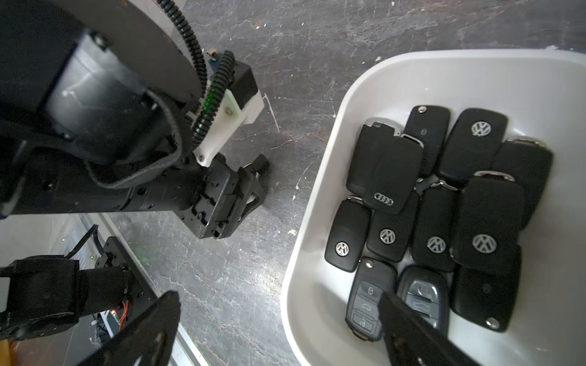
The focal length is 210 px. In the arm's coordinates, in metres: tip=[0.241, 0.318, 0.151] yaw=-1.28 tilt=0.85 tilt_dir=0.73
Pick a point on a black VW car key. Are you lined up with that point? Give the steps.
Black VW car key: pixel (422, 290)
Spot straight below the gripper: (339, 271)
Error right in the picture: about 0.069 m
Error up in the picture: about -0.009 m
Picture right, in the arm's axes = (cos(yaw), sin(yaw)) = (cos(-1.28), sin(-1.28)) = (0.287, -0.958)
Picture up, in the arm's axes = (-sin(yaw), cos(yaw)) = (0.958, 0.287)
Move = error right * picture right + error up * picture up = 0.069 * (0.287, -0.958) + (-0.009) * (0.958, 0.287) = (0.011, -0.069) m
Goal = tip + move = (0.241, 0.318) + (0.011, -0.069) = (0.252, 0.249) m
Length of the move = sqrt(0.011^2 + (-0.069)^2) = 0.070 m
Lined up (within 0.02 m)? 0.070 >= 0.02, so no
